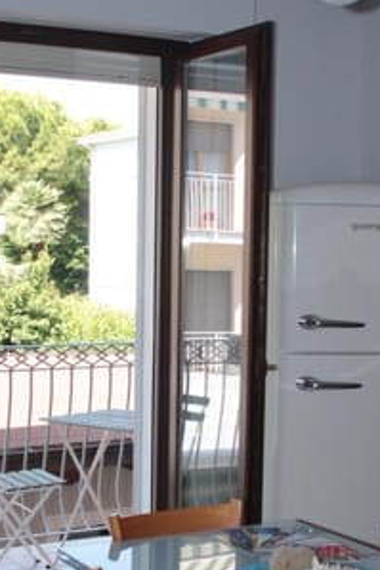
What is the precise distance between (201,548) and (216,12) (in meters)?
2.37

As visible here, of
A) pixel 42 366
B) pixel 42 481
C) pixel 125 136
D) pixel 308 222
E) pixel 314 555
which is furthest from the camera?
pixel 125 136

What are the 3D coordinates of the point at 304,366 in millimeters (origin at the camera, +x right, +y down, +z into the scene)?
(429, 309, 4178)

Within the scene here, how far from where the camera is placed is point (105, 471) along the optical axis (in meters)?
7.54

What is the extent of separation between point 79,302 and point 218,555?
745 centimetres

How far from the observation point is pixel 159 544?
2.76 m

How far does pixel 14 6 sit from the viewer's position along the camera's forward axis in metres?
3.99

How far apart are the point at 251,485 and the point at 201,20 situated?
70.2 inches

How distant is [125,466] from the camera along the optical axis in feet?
24.5

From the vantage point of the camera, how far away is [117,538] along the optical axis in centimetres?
283

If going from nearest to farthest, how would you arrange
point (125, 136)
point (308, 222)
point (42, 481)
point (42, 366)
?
1. point (308, 222)
2. point (42, 481)
3. point (42, 366)
4. point (125, 136)

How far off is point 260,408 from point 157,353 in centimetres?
64

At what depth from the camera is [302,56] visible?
471cm

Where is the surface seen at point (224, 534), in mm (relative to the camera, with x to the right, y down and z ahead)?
(90, 648, 2851)

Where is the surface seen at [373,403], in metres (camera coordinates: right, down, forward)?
(0.70, 0.45, 4.23)

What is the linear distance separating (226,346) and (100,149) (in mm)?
5738

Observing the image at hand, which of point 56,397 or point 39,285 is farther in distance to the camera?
point 39,285

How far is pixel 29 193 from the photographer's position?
33.8ft

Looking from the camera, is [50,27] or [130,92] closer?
[50,27]

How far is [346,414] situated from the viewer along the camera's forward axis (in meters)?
4.21

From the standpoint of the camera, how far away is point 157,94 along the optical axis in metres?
4.61

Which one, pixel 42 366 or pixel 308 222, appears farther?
pixel 42 366

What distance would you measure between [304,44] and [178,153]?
72 centimetres
